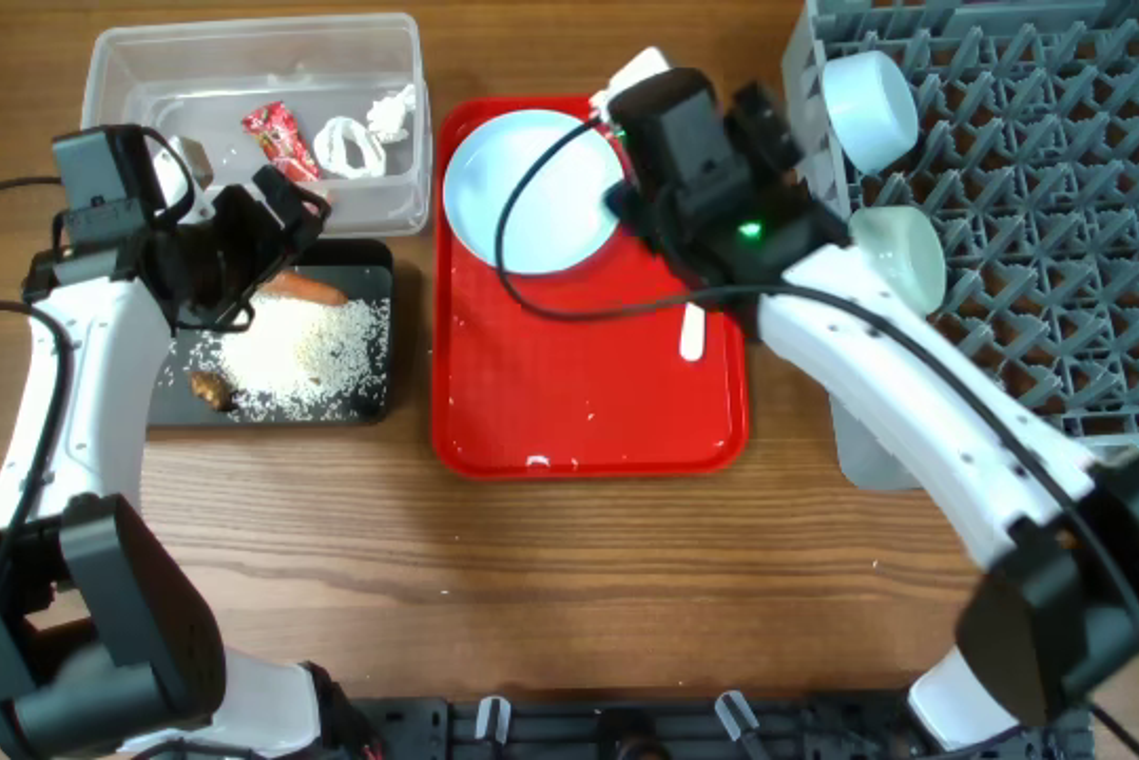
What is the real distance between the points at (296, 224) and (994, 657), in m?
0.567
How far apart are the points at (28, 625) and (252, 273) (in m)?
0.339
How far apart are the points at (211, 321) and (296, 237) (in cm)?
9.9
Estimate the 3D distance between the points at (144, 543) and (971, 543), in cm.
38.6
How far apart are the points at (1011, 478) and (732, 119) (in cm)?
33.7
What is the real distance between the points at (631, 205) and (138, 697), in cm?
44.8
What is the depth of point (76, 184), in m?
0.619
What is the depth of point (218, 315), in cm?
76.4
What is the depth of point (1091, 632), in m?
0.453
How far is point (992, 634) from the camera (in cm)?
45.6
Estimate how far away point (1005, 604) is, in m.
0.426
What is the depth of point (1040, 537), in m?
0.419
